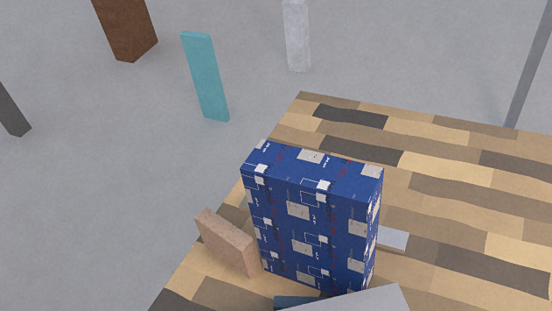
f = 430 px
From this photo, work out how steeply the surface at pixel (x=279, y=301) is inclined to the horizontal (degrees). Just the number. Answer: 0
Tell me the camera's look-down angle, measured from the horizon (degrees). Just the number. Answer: 43
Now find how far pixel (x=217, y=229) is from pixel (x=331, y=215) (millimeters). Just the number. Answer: 172
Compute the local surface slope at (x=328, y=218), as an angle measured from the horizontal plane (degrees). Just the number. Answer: 90
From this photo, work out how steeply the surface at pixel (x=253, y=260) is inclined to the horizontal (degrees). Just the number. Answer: 90
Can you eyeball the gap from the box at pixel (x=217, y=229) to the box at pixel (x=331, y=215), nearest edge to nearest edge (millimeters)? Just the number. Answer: 5
